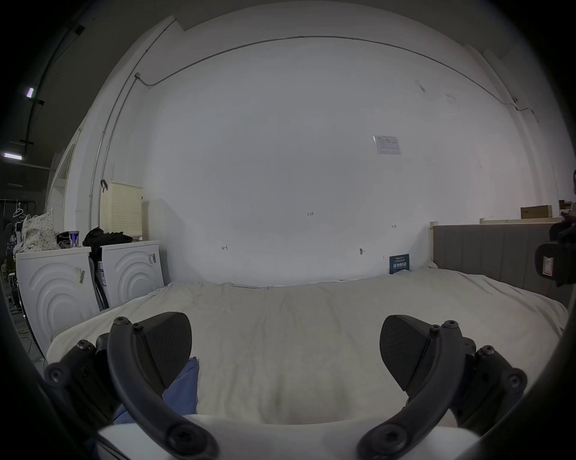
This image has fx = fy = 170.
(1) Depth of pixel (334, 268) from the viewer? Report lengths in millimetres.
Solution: 1135 mm
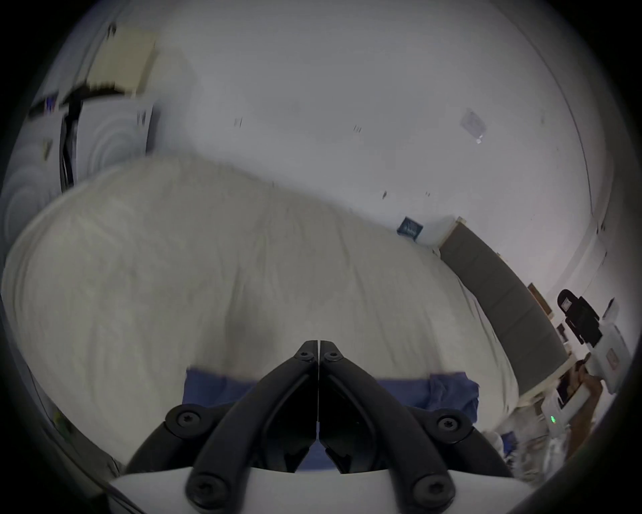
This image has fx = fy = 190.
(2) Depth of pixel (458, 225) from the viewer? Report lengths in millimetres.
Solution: 1119 mm
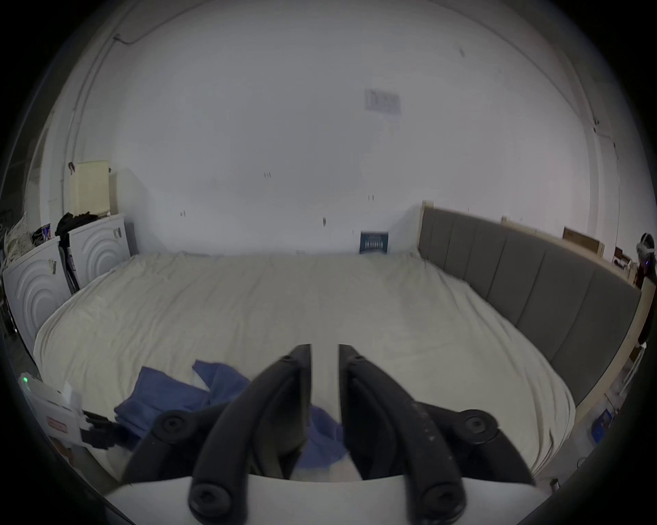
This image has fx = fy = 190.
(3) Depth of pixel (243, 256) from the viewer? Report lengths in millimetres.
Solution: 1015 mm
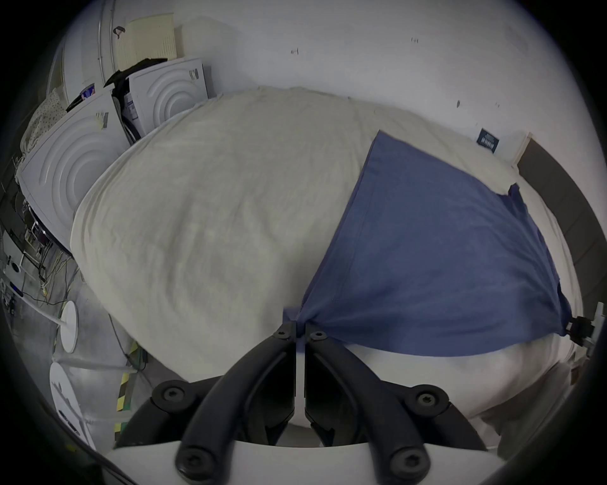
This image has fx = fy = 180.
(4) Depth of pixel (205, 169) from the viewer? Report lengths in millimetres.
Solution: 262 mm
